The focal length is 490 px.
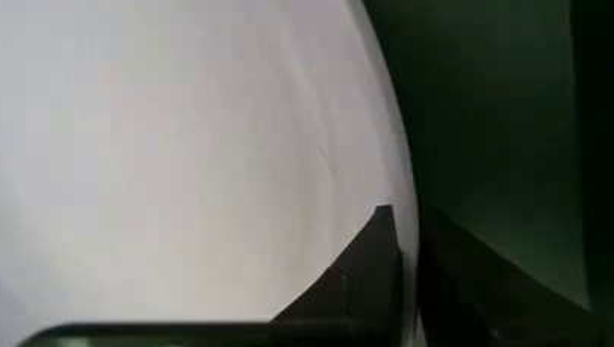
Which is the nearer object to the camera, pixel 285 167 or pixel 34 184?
pixel 285 167

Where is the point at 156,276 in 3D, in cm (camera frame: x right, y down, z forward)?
(-4.5, 3.1, 15.9)

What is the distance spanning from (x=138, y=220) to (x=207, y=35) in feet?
0.20

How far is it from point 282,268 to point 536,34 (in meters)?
0.10

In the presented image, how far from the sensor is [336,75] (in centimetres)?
11.2

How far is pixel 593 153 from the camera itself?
0.14 meters

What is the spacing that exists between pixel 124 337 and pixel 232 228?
0.348ft

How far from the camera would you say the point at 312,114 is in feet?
0.40

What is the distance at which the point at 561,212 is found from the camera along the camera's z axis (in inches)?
5.73

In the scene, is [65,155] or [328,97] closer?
[328,97]

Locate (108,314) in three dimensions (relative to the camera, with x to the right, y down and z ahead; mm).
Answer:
(-64, 45, 171)

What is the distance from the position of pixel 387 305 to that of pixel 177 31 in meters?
0.10

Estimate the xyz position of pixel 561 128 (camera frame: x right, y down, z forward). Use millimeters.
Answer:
(79, -14, 142)

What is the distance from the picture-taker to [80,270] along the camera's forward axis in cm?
17.2

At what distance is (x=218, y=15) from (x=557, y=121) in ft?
0.34

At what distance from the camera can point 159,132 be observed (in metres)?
0.15

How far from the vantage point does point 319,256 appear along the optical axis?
131 mm

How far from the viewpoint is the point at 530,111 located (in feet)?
0.48

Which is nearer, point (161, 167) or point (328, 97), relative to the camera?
point (328, 97)

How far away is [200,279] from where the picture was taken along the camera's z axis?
152 mm

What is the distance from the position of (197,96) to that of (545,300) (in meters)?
0.10
